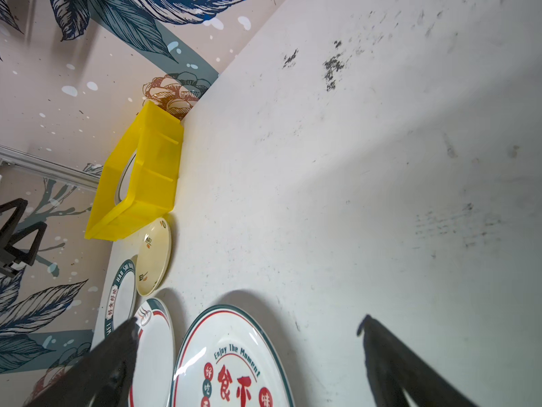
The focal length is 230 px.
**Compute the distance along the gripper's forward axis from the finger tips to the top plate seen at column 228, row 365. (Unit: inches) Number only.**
3.8

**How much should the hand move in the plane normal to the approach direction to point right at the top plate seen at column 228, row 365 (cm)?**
2.5 to the left / 19.4 down

